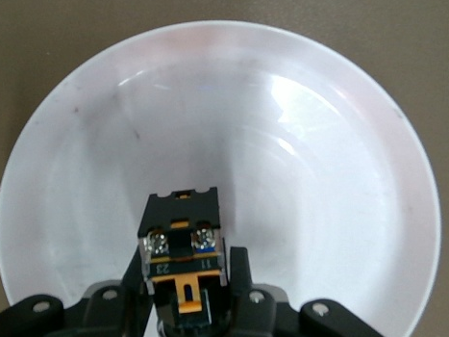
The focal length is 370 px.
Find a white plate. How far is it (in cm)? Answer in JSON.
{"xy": [248, 110], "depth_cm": 15.8}
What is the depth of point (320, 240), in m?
0.168
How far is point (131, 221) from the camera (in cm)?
16.7
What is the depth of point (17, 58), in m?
0.160
